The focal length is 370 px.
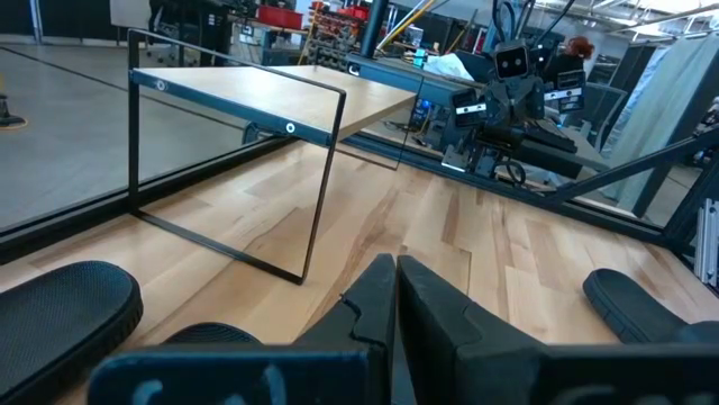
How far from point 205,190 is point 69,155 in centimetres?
187.4

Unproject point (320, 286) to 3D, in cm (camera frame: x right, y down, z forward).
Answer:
(-4.1, 7.8, 35.5)

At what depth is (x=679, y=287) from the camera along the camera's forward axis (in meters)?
0.529

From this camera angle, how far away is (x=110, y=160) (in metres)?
1.863

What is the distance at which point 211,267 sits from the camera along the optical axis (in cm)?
34.5

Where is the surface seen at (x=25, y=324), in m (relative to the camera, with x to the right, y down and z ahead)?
(-0.201, 0.070, 0.214)

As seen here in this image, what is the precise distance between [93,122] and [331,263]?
8.109ft

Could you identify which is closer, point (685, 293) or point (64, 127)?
point (685, 293)

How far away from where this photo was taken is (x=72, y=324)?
22.1 centimetres

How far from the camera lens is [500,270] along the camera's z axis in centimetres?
45.5

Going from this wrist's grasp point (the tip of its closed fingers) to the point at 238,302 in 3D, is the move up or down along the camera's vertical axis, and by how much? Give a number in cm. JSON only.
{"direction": "down", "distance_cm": 6.3}

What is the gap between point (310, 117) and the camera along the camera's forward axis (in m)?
0.302

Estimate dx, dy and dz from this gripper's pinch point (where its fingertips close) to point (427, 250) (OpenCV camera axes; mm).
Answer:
(72, 36, 350)

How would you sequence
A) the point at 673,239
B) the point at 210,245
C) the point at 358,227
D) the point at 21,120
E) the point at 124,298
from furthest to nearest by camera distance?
the point at 21,120 > the point at 673,239 > the point at 358,227 > the point at 210,245 > the point at 124,298

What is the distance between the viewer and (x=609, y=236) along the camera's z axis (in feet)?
2.053

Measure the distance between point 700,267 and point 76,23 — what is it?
4617 mm

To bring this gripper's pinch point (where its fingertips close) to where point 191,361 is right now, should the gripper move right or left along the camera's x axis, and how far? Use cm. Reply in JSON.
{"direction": "left", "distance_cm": 2.7}

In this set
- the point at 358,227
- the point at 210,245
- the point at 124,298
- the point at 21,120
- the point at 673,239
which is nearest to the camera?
the point at 124,298

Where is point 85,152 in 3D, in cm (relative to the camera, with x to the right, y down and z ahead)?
(-143.7, -28.0, 187.0)

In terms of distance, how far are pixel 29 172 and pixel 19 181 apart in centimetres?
8.5

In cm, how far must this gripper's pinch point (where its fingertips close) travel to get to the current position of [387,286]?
2.8

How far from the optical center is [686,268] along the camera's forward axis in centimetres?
59.3

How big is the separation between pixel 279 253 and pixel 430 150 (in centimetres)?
48.0

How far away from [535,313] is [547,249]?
0.172 m

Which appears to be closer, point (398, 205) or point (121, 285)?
point (121, 285)

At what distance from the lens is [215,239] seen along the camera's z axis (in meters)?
0.384

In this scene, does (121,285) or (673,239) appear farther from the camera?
(673,239)
